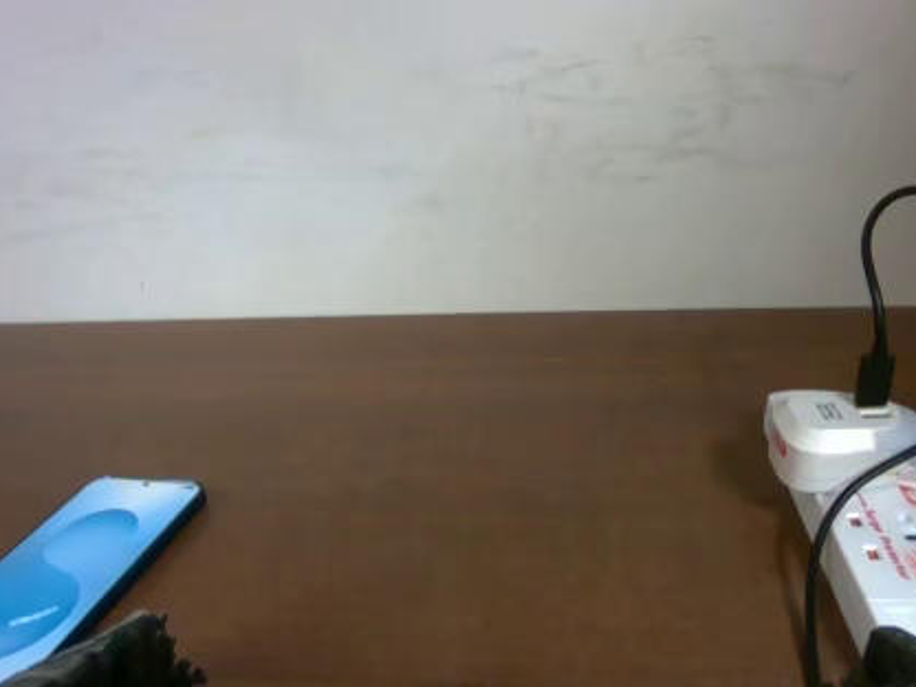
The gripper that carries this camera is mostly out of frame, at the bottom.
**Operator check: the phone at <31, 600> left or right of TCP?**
left

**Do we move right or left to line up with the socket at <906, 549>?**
right

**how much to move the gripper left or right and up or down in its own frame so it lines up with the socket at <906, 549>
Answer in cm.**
right by 16.9, down by 12.1

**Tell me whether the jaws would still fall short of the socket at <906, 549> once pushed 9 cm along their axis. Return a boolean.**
true

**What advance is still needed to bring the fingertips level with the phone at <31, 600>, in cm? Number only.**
18.7

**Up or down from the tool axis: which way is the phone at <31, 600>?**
down

